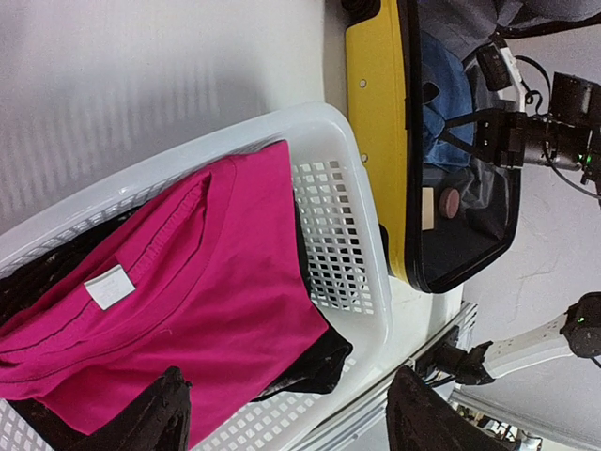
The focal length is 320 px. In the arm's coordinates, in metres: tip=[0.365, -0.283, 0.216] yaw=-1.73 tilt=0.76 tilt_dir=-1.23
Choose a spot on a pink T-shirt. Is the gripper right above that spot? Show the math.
Pink T-shirt: at (220, 309)
Going straight down, the gripper lands at: (160, 284)
Gap right in the image ≈ 0.051 m
Gap up in the image ≈ -0.034 m
Image right, in the arm's axes = (cos(yaw), sin(yaw)) = (cos(-1.73), sin(-1.73)) = (-0.159, -0.987)
Image up, in the arm's axes = (-sin(yaw), cos(yaw)) = (0.987, -0.159)
Move = gap right × image right + gap up × image up = 0.051 × (-0.159, -0.987) + (-0.034) × (0.987, -0.159) = (-0.042, -0.045) m
Goal = tip + move = (0.365, -0.283) + (-0.042, -0.045) = (0.323, -0.328) m
Length of the move = √((-0.042)² + (-0.045)²) = 0.062 m
Lined up (within 0.02 m)? 0.062 ≥ 0.02, so no
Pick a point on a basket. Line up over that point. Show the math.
Basket: at (347, 263)
Going straight down, the gripper lands at: (160, 284)
Gap right in the image ≈ 0.173 m
Gap up in the image ≈ -0.011 m (measured parallel to the ground, though from here the point appears above the landing spot)
Image right, in the arm's axes = (cos(yaw), sin(yaw)) = (cos(-1.73), sin(-1.73)) = (-0.159, -0.987)
Image up, in the arm's axes = (-sin(yaw), cos(yaw)) = (0.987, -0.159)
Move = gap right × image right + gap up × image up = 0.173 × (-0.159, -0.987) + (-0.011) × (0.987, -0.159) = (-0.038, -0.169) m
Goal = tip + move = (0.365, -0.283) + (-0.038, -0.169) = (0.327, -0.452) m
Length of the move = √((-0.038)² + (-0.169)²) = 0.173 m
Already lined up (within 0.02 m)? 0.173 ≥ 0.02, so no
